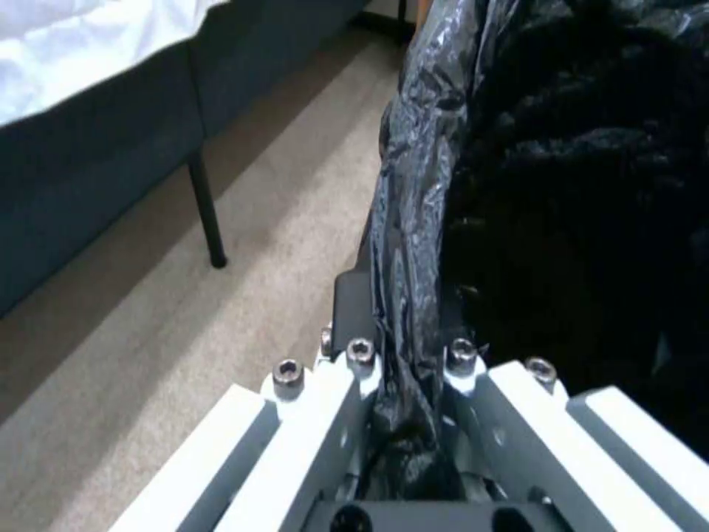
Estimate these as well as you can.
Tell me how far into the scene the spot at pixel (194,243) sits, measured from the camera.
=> Its depth is about 69.0cm.
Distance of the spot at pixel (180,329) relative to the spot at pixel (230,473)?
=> Looks like 57.5cm.
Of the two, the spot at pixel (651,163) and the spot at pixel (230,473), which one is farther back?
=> The spot at pixel (651,163) is the farther one.
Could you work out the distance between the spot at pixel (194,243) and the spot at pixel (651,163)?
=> My estimate is 68.4cm.
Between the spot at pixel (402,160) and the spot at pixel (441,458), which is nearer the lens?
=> The spot at pixel (441,458), by the look of it.
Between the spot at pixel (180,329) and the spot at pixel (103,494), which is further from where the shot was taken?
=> The spot at pixel (180,329).
